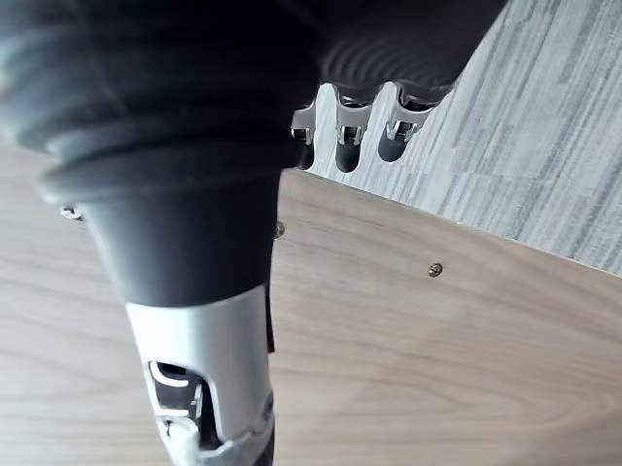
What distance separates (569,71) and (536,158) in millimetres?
222

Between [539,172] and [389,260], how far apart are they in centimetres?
75.2

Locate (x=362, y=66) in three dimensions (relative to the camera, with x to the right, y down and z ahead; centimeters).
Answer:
(1.5, -4.4, 7.2)

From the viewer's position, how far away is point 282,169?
2.20 inches

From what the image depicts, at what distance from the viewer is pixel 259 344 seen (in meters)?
0.060

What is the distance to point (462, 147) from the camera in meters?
0.958

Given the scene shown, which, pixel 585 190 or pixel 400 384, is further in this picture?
pixel 585 190

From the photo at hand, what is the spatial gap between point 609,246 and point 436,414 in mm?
596

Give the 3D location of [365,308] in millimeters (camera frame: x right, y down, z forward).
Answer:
(51, 52, 238)

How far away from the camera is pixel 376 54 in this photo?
0.220 ft

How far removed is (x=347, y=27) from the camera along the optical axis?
58 mm

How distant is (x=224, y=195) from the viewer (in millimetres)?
47

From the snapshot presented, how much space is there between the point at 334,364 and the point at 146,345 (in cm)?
21.3

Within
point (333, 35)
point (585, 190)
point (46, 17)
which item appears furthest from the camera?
point (585, 190)

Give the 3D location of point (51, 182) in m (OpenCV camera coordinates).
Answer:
(-0.040, -0.010, 0.046)

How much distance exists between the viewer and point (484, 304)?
0.845 feet

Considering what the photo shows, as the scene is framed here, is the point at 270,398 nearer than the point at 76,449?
Yes

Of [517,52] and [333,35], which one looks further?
[517,52]

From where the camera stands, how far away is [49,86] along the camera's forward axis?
4.0cm

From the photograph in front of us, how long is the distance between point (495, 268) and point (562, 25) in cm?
92.4

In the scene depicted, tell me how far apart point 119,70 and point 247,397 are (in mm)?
60

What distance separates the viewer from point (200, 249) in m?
0.048

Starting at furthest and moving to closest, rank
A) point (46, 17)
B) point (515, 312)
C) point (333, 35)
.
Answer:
point (515, 312) → point (333, 35) → point (46, 17)
